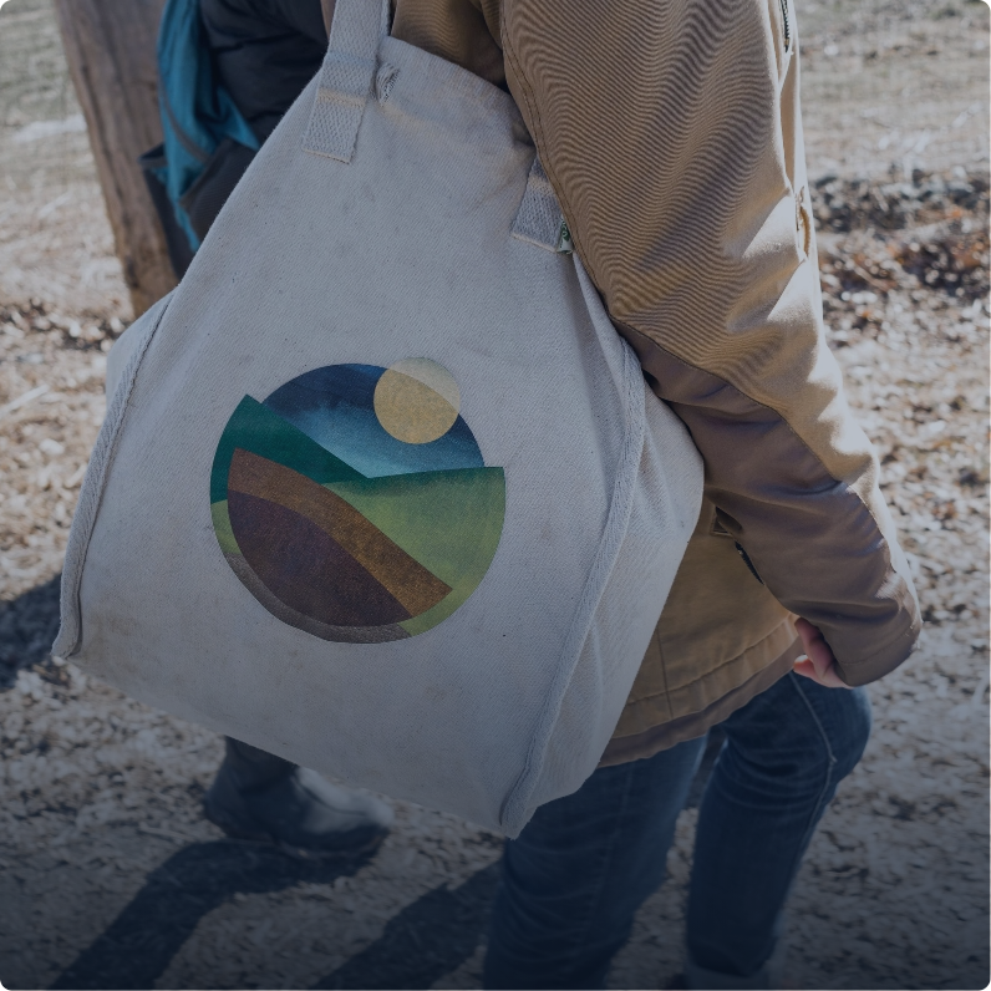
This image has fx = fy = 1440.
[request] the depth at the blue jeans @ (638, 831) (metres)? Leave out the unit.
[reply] 1.33
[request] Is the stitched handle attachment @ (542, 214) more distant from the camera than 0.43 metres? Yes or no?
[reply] Yes.
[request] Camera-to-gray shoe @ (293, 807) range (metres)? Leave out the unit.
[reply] 1.78
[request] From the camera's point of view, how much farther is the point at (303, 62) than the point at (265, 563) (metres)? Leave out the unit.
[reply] 0.18
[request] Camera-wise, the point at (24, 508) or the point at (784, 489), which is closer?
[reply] point at (784, 489)
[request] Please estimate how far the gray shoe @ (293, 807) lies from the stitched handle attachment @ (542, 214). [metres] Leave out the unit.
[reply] 0.99
